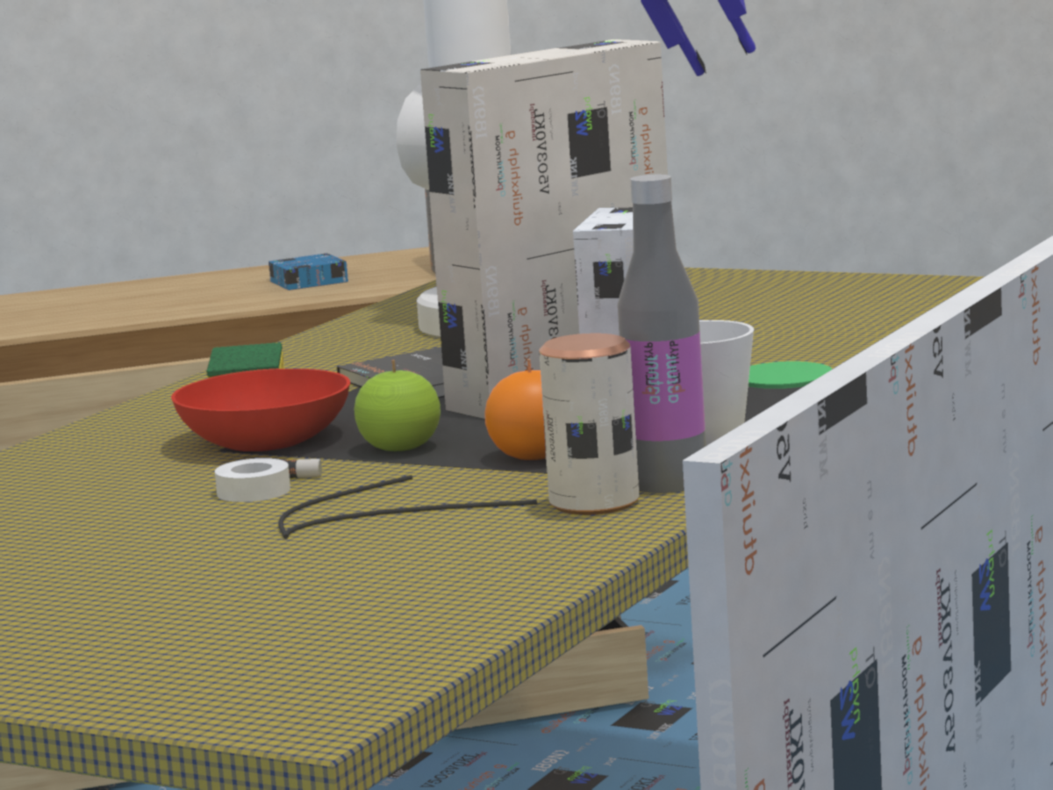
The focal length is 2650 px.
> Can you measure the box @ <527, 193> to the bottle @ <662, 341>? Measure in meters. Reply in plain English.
I'd say 0.32 m.
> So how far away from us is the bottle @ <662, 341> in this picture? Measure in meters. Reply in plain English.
About 1.94 m.
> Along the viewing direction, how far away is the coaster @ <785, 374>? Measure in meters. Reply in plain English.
2.29 m or so.
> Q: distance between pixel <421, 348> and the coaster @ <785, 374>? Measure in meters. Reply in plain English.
roughly 0.39 m
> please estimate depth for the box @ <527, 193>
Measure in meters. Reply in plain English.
It's 2.21 m away.
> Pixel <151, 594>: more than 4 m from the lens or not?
no
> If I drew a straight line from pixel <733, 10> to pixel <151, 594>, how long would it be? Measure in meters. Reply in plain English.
It comes to 1.27 m.
